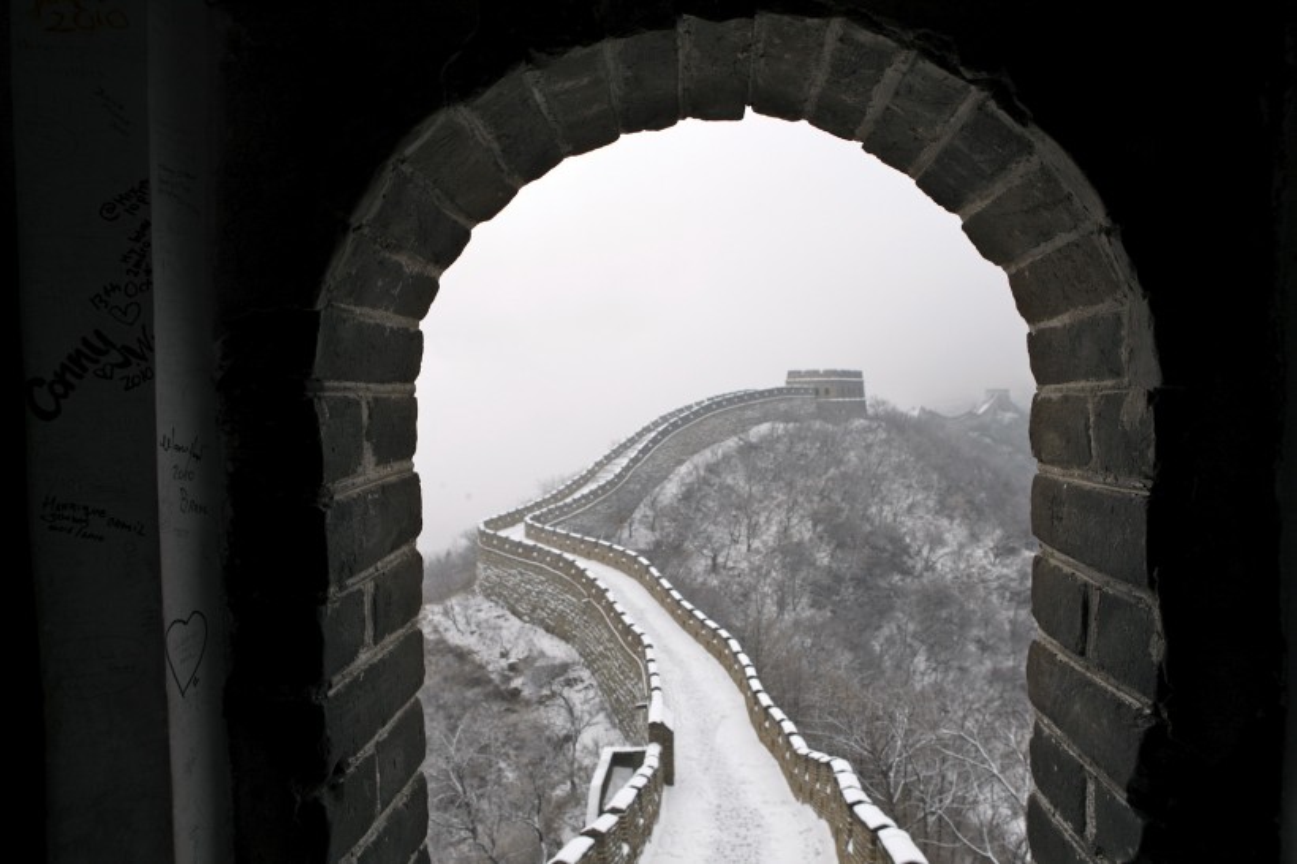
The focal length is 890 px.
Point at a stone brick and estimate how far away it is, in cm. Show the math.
Location: (1087, 712)
Endpoints: (1027, 654), (1138, 763)
Size in the image = sqrt((1138 - 1027)^2 + (763 - 654)^2) = 156 px
True size: about 22.0 cm
Distance from the camera = focal length * true size / size in the image = 890 * 22.0 / 156 = 125.5 cm
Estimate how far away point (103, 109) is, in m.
1.20
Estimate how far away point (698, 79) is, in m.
1.28
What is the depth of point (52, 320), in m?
1.19
